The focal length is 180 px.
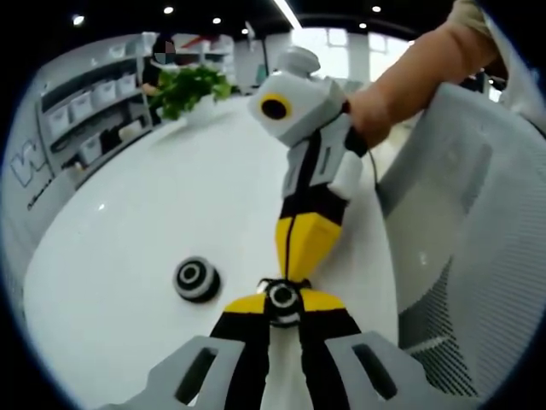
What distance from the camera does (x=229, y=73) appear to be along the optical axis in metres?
3.20

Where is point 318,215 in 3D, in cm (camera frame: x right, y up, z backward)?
(2.4, -0.4, -11.2)

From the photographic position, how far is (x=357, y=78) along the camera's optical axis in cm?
341.2

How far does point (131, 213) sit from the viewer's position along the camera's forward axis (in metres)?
0.25

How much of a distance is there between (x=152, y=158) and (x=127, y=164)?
0.17m

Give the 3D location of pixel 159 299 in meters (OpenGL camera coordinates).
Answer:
(-0.122, -0.090, -0.137)

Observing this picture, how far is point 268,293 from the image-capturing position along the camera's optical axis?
0.12 metres

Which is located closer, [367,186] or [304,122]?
[304,122]

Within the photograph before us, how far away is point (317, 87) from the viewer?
0.11 m

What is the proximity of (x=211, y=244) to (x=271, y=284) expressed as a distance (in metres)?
0.09

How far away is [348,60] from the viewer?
3145 millimetres

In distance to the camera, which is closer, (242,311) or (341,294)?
(242,311)

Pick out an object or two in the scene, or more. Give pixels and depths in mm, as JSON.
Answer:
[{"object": "small metal wheel", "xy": [281, 297], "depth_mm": 124}]

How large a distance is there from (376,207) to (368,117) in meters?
0.11

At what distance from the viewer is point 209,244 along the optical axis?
188mm

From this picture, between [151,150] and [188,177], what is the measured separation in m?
0.42

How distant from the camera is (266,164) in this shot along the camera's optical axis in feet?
1.03

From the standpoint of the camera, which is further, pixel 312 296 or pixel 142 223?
pixel 142 223
